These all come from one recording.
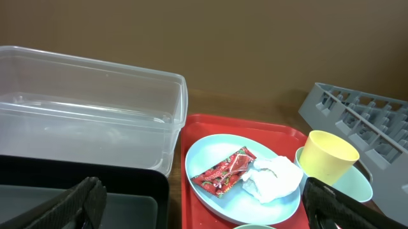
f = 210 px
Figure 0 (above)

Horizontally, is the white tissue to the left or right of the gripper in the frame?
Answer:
right
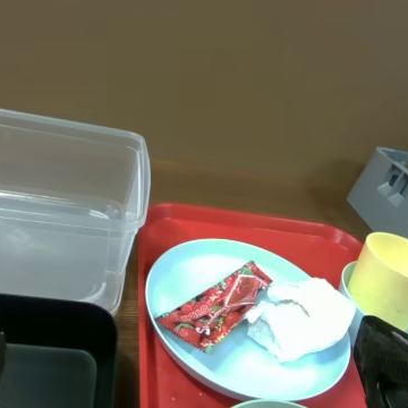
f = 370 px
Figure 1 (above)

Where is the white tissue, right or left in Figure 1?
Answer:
right
